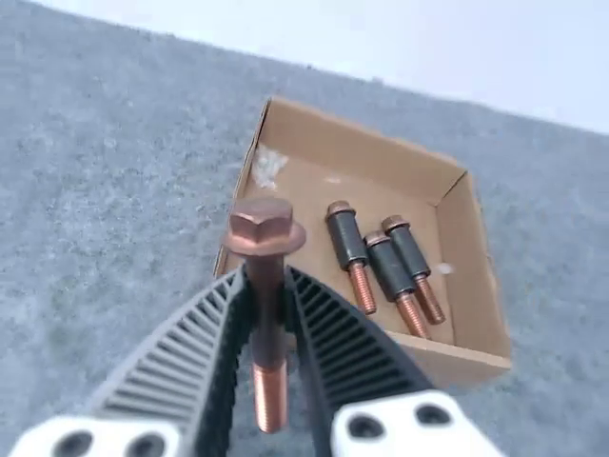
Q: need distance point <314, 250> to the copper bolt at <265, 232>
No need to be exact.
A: 8 in
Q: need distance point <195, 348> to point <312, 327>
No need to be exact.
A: 1 in
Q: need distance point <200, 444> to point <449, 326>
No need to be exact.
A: 10 in
